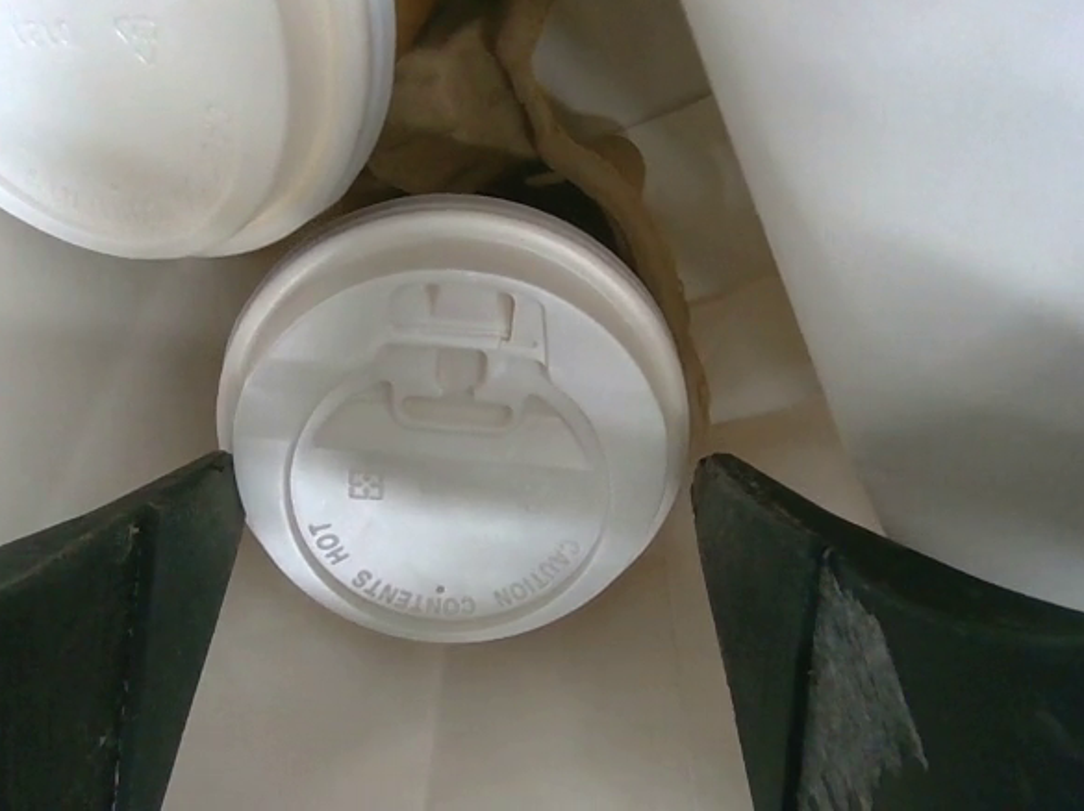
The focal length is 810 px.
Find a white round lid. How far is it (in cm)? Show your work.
Location: (454, 395)
Opposite edges: (242, 490), (671, 344)
Apparent size = √((671 − 242)² + (490 − 344)²) = 453 px
True size ≈ 8.0 cm
Depth = focal length × true size ÷ apparent size = 810 × 8.0 ÷ 453 = 14.3 cm
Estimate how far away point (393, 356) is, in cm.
13.5
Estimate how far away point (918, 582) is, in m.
0.085
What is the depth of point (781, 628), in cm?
10.6
